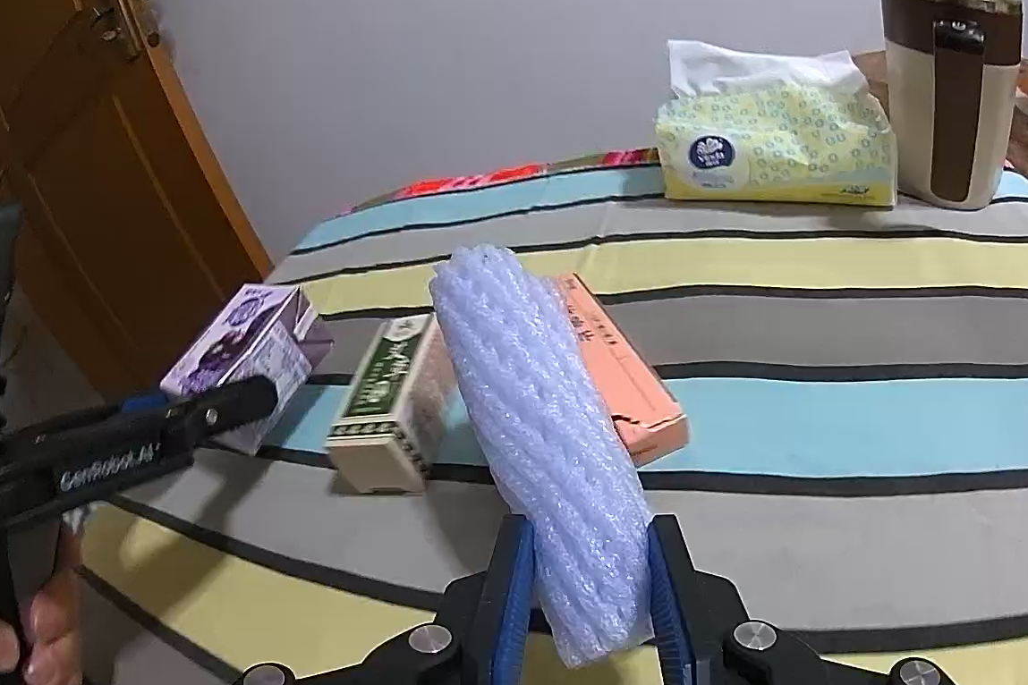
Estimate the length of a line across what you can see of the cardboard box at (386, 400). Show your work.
Actual size ≈ 4.0 cm
Edge pixels: (349, 387), (445, 421)
Apparent size = √((445 − 349)² + (421 − 387)²) = 102 px
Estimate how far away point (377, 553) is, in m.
0.182
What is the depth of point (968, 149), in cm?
19.5
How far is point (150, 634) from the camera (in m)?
0.171
